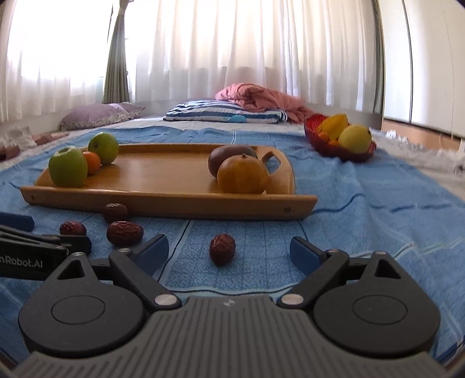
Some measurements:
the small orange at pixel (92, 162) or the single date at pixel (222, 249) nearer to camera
That's the single date.
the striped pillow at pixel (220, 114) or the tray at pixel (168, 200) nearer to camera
That's the tray.
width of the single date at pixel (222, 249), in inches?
Just about 0.7 inches.
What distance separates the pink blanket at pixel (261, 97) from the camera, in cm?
It's 114.3 centimeters away.
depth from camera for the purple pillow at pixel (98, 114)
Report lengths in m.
About 1.190 meters from the camera.
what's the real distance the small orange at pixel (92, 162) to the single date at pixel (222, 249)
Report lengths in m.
I get 0.262 meters.
